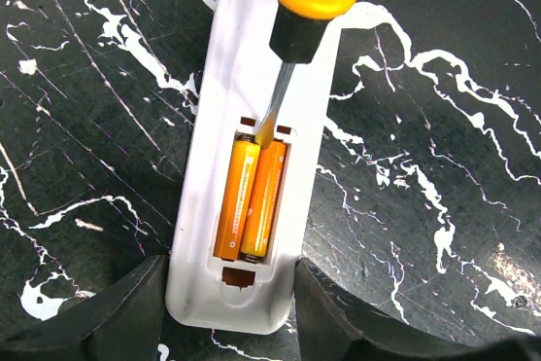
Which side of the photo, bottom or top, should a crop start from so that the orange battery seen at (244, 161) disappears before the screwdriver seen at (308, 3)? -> bottom
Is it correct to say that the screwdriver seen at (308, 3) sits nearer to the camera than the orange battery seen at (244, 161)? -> yes
